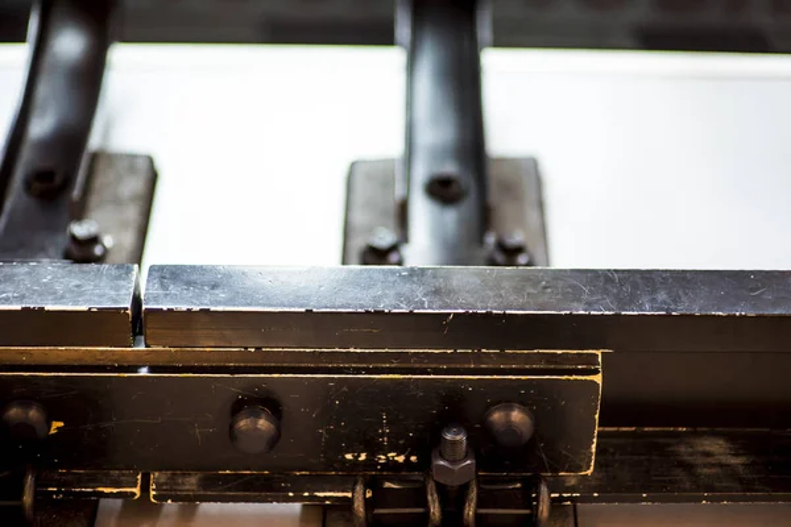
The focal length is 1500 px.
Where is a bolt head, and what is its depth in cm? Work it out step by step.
Location: (510, 424)
Edges: (487, 415), (533, 432)
Apparent span = √((533 − 487)² + (432 − 415)²) = 49 px
Physical span ≈ 2.3 cm
Distance = focal length × physical span / apparent span = 1500 × 2.3 / 49 = 70.4 cm
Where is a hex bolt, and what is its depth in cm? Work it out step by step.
Location: (452, 459)
Edges: (452, 485), (454, 424)
Apparent span = √((454 − 452)² + (485 − 424)²) = 61 px
Physical span ≈ 2.9 cm
Distance = focal length × physical span / apparent span = 1500 × 2.9 / 61 = 71.3 cm
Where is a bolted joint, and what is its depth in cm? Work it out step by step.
Location: (509, 250)
Edges: (488, 244), (531, 258)
Apparent span = √((531 − 488)² + (258 − 244)²) = 45 px
Physical span ≈ 2.6 cm
Distance = focal length × physical span / apparent span = 1500 × 2.6 / 45 = 86.7 cm
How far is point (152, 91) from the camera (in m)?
1.004
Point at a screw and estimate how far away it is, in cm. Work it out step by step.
Location: (255, 430)
Edges: (231, 423), (278, 436)
Apparent span = √((278 − 231)² + (436 − 423)²) = 49 px
Physical span ≈ 2.3 cm
Distance = focal length × physical span / apparent span = 1500 × 2.3 / 49 = 70.4 cm
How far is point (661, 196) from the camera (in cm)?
93.0
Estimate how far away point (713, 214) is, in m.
0.919
